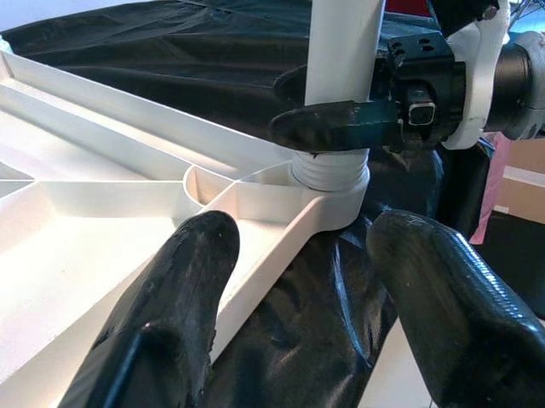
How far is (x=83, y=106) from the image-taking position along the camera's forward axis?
0.331 meters

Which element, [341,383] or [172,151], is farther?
[172,151]

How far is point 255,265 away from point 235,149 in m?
0.113

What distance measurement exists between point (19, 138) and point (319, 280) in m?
0.291

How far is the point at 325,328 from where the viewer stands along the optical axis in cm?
18.4

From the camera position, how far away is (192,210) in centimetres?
22.2

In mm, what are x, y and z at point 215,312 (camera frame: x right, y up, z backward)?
(-15, -26, -83)

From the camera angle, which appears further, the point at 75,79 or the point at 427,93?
the point at 75,79

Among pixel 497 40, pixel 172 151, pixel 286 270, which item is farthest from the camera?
pixel 172 151

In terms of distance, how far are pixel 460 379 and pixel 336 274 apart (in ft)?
0.480

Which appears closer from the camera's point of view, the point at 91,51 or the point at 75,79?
the point at 75,79

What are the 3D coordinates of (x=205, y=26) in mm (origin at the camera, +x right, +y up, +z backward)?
(-115, 290, -557)

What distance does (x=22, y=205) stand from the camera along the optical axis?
0.721 feet

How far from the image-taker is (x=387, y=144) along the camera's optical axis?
7.50 inches

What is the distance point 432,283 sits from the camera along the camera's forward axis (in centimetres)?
7.0

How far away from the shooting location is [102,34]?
51.1cm

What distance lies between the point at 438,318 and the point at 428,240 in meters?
0.016

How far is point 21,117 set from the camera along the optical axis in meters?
0.330

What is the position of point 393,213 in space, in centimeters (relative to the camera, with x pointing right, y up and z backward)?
(3.1, -0.2, -9.2)

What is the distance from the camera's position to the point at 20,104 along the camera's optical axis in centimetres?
32.6

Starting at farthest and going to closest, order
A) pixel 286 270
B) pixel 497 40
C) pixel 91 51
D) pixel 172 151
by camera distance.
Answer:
pixel 91 51 > pixel 172 151 > pixel 286 270 > pixel 497 40

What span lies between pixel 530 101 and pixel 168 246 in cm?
18.8

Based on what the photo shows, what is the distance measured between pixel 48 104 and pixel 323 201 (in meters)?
0.266
